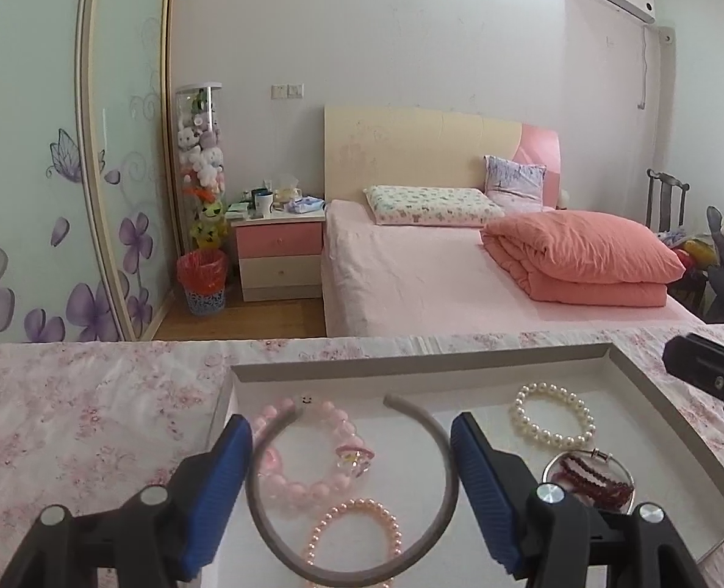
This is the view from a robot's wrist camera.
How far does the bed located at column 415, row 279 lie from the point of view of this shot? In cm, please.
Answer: 121.4 cm
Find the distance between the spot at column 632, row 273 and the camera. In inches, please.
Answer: 40.7 in
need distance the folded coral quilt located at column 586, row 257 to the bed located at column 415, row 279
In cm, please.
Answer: 56.9 cm
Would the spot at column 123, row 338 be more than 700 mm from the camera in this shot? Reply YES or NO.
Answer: YES
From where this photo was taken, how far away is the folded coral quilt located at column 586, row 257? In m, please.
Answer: 1.029 m
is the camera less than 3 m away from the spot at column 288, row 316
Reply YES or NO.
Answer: YES
